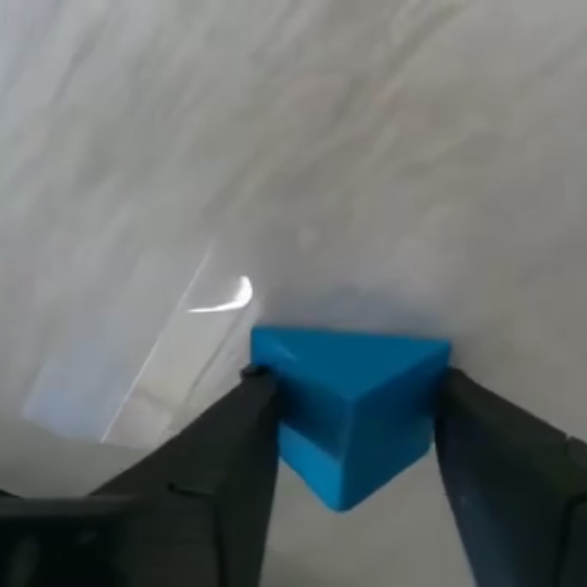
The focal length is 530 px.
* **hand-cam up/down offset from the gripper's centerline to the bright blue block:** Up by 0.9 cm.
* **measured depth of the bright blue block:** 9.5 cm.
